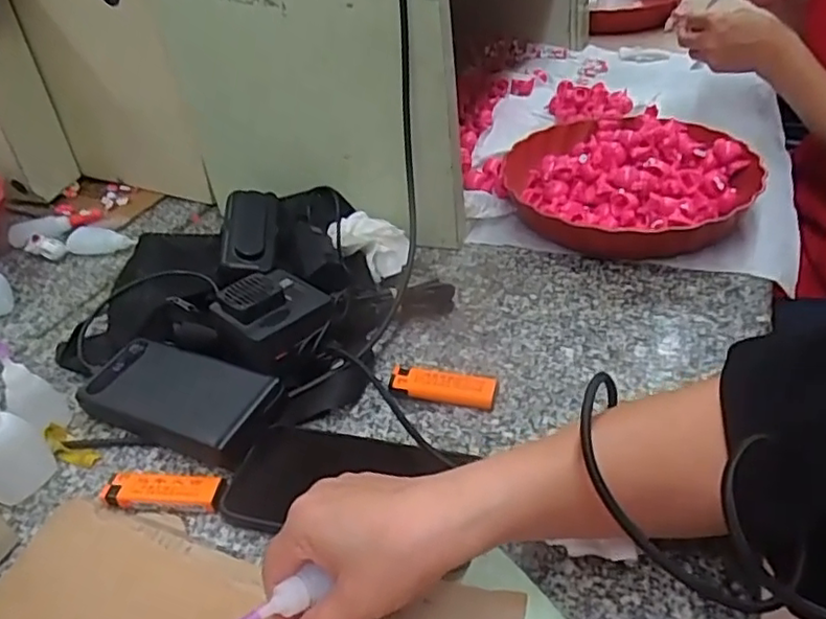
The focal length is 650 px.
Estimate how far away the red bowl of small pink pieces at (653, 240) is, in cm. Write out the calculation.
Edges: (502, 178), (763, 187)
Real size ≈ 26.2 cm
Apparent size = √((763 - 502)² + (187 - 178)²) = 261 px
Depth = focal length · real size / apparent size = 650 · 26.2 / 261 = 65.2 cm
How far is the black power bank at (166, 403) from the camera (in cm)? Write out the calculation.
Edges: (102, 368), (265, 428)
Real size ≈ 12.9 cm
Apparent size = √((265 - 102)² + (428 - 368)²) = 174 px
Depth = focal length · real size / apparent size = 650 · 12.9 / 174 = 48.2 cm
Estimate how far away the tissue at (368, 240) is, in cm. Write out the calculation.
Edges: (340, 219), (402, 270)
Real size ≈ 7.5 cm
Apparent size = √((402 - 340)² + (270 - 219)²) = 80 px
Depth = focal length · real size / apparent size = 650 · 7.5 / 80 = 60.9 cm
